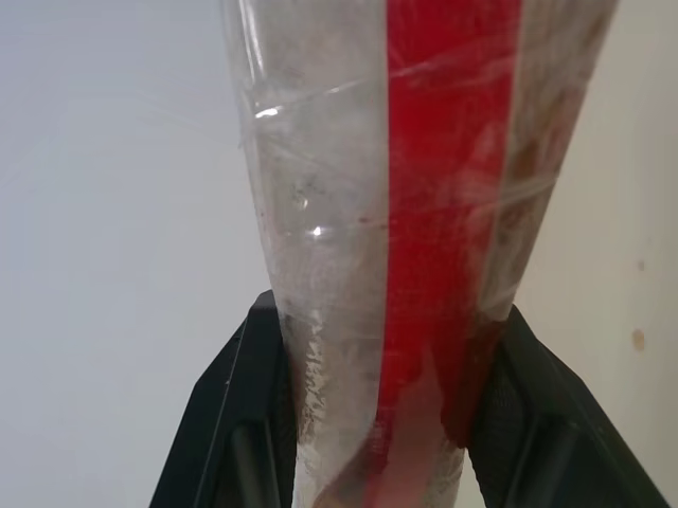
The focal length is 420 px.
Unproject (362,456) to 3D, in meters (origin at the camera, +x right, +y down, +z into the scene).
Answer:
(0.004, 0.035, 0.073)

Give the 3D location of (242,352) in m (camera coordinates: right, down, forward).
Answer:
(-0.016, 0.016, 0.070)

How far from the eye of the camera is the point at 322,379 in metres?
0.069

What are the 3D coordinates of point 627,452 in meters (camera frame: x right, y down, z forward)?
(0.043, 0.030, 0.062)

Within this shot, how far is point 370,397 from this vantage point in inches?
2.64

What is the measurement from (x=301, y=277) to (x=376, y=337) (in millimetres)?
14

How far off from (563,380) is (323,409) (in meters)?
0.039

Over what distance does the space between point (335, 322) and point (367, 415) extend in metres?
0.018

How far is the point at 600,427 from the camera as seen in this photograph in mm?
63

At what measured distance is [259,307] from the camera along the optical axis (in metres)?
0.081

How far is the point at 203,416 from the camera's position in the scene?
0.202ft

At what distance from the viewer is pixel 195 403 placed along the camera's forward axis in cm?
6.3

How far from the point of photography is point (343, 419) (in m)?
0.070

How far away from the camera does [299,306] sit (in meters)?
0.066

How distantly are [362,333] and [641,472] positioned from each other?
45 millimetres

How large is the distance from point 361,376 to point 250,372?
0.69 inches

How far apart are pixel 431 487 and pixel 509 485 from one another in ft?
0.057

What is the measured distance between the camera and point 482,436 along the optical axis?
2.90 inches
